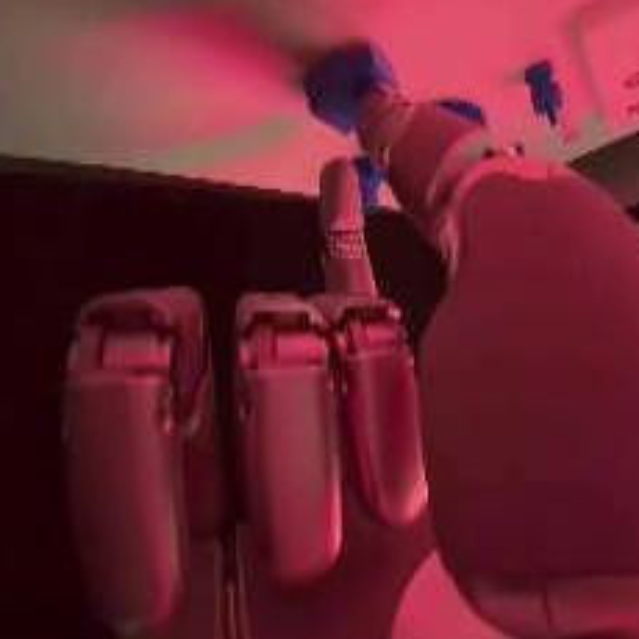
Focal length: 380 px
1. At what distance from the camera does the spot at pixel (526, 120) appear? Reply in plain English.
The estimated depth of the spot at pixel (526, 120) from the camera is 16.9 cm.
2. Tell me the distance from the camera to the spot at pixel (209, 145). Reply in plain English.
The spot at pixel (209, 145) lies at roughly 15.8 cm from the camera.
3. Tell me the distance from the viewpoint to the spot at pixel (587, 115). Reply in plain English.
From where the picture was taken, the spot at pixel (587, 115) is about 16.5 cm away.
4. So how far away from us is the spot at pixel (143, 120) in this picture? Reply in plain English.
Looking through the camera, the spot at pixel (143, 120) is about 13.1 cm away.
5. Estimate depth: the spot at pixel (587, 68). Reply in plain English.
The spot at pixel (587, 68) sits 11.9 cm from the camera.
